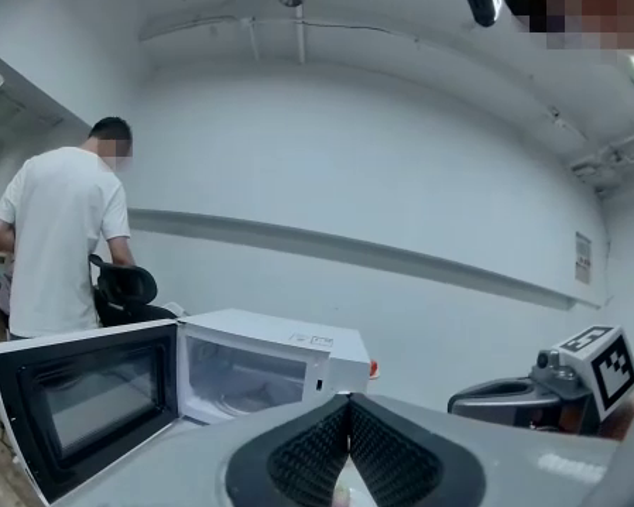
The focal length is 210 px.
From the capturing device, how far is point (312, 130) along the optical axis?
162.2cm

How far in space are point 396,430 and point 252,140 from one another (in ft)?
6.304

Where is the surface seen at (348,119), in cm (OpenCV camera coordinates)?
(22.0, -110.0, 163.2)

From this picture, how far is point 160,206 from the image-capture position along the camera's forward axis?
1608 millimetres

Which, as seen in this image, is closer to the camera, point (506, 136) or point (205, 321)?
point (205, 321)

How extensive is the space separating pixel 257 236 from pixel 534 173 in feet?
9.109

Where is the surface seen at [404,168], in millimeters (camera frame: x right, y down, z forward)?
(653, -676, 1545)

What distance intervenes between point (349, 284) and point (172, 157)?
1.820m

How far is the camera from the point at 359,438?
74mm

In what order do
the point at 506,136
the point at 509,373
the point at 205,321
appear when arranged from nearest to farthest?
the point at 205,321
the point at 509,373
the point at 506,136

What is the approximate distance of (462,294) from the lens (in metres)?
1.487

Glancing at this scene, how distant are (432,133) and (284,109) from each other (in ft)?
4.097

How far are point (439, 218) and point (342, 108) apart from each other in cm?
120.2

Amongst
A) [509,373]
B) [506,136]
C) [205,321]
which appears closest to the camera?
[205,321]

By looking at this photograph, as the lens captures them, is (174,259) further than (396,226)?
Yes

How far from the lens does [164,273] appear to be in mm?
1646

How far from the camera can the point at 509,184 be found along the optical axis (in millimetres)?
1516

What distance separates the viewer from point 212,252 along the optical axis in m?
1.641

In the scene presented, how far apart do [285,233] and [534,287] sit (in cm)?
235.0

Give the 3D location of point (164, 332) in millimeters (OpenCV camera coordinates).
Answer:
(-322, 150, 388)

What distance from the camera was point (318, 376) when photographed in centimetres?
38.5

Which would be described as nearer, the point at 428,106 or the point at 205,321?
the point at 205,321

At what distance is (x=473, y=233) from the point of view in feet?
4.747
